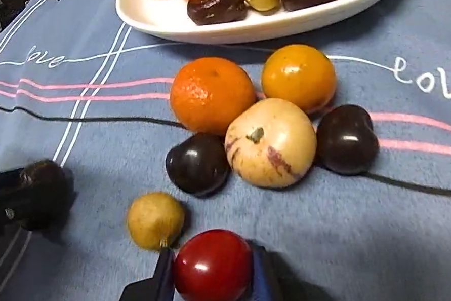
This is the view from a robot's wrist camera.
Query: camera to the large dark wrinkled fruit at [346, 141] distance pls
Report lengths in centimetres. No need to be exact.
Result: 12
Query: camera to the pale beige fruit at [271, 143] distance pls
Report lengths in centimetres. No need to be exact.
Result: 13
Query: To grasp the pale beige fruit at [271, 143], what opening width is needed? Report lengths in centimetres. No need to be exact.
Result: 4
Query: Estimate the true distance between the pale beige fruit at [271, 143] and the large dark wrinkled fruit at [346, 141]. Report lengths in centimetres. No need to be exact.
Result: 3
